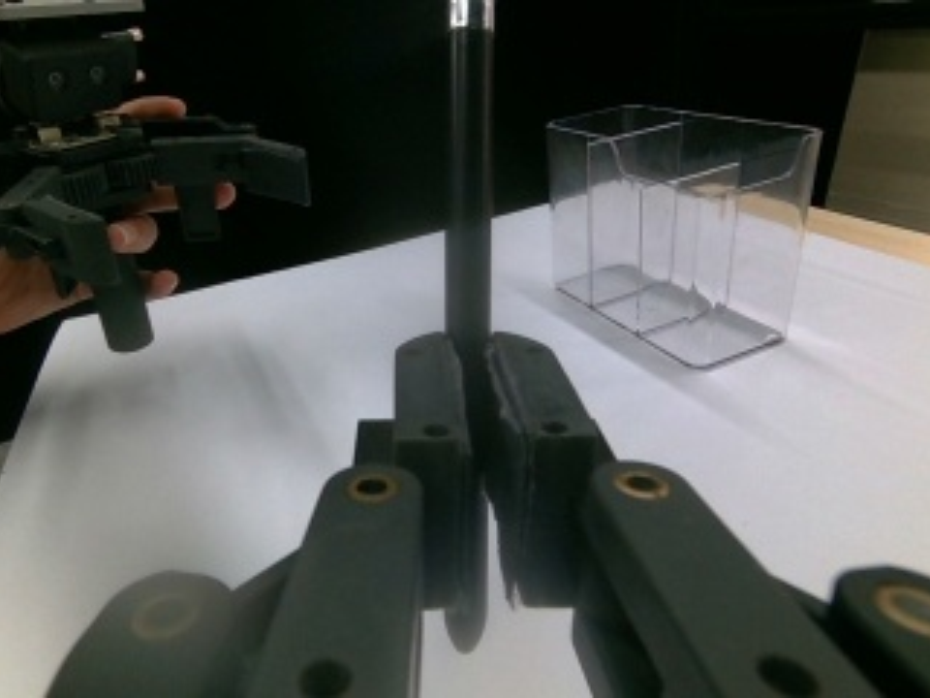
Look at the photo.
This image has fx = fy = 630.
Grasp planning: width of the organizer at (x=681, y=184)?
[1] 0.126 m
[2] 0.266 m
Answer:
1
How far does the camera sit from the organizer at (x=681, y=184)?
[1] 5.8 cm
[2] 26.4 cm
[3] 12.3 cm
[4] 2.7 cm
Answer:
2
